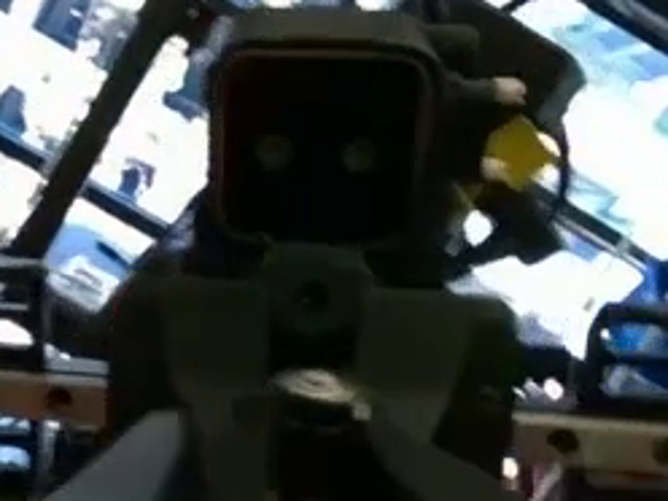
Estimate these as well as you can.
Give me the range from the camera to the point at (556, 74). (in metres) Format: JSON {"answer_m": 0.266}
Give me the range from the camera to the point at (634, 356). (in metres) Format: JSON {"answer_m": 0.193}
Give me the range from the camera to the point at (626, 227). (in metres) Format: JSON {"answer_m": 3.704}
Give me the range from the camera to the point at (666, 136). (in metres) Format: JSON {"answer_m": 3.710}
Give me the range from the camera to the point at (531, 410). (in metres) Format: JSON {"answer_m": 0.188}
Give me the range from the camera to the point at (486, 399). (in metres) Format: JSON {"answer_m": 0.164}
